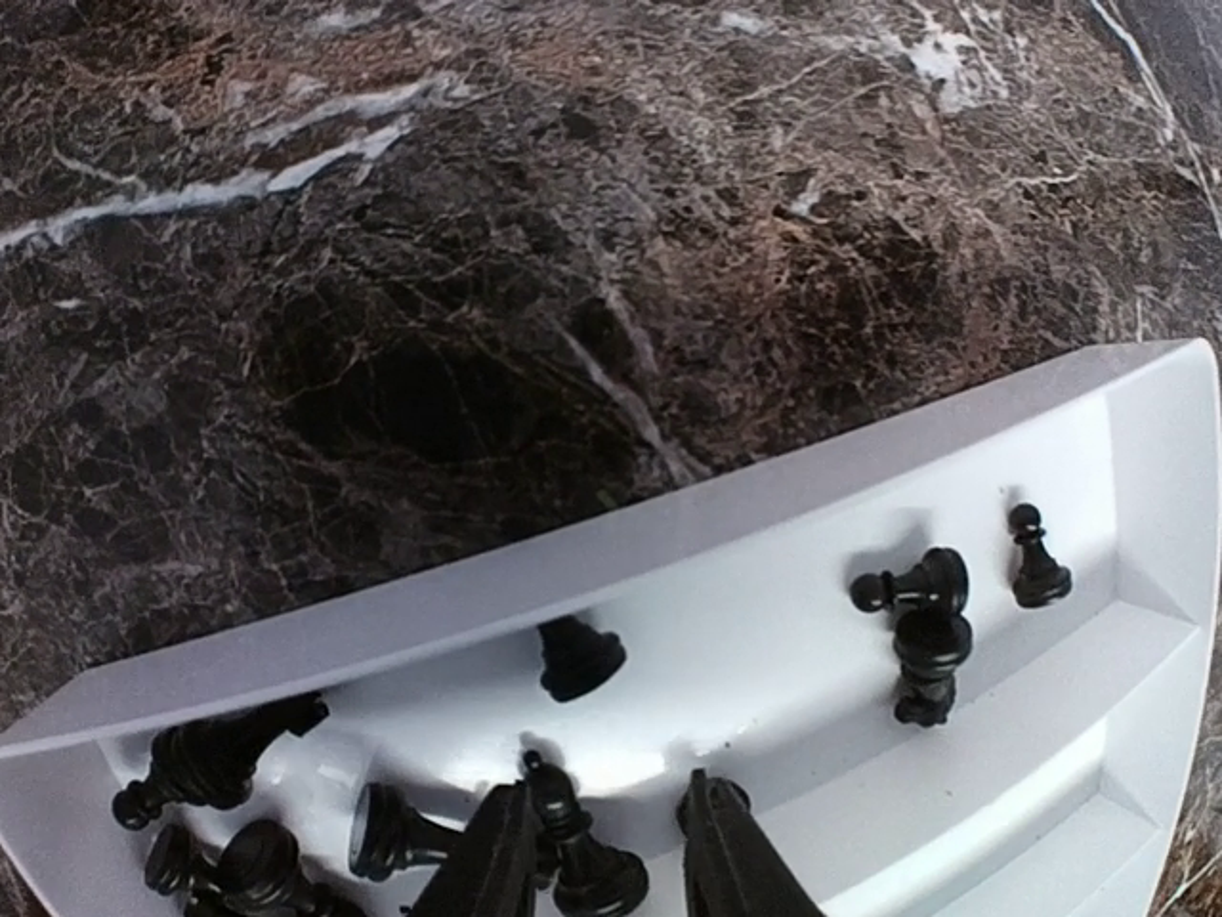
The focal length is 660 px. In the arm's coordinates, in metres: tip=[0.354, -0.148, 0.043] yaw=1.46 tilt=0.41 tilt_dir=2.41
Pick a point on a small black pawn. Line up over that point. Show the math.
Small black pawn: at (1041, 581)
Spot straight below the gripper: (577, 736)
Error right in the picture ≈ 0.108 m
Error up in the picture ≈ 0.020 m
Picture right, in the arm's axes = (cos(yaw), sin(yaw)) = (cos(1.46), sin(1.46)) = (0.111, 0.994)
Picture up, in the arm's axes = (-sin(yaw), cos(yaw)) = (-0.994, 0.111)
Move = error right × picture right + error up × picture up = 0.108 × (0.111, 0.994) + 0.020 × (-0.994, 0.111) = (-0.008, 0.110) m
New position = tip + move = (0.354, -0.148) + (-0.008, 0.110) = (0.346, -0.038) m
Length of the move = √((-0.008)² + 0.110²) = 0.110 m
Lined up already (within 0.02 m)? 0.110 ≥ 0.02, so no
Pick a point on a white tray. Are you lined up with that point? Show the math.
White tray: at (1028, 807)
Spot straight below the gripper: (577, 736)
Error right in the picture ≈ 0.141 m
Error up in the picture ≈ -0.062 m
Picture right, in the arm's axes = (cos(yaw), sin(yaw)) = (cos(1.46), sin(1.46)) = (0.111, 0.994)
Picture up, in the arm's axes = (-sin(yaw), cos(yaw)) = (-0.994, 0.111)
Move = error right × picture right + error up × picture up = 0.141 × (0.111, 0.994) + (-0.062) × (-0.994, 0.111) = (0.077, 0.133) m
New position = tip + move = (0.354, -0.148) + (0.077, 0.133) = (0.431, -0.015) m
Length of the move = √(0.077² + 0.133²) = 0.154 m
Lined up (within 0.02 m)? 0.154 ≥ 0.02, so no
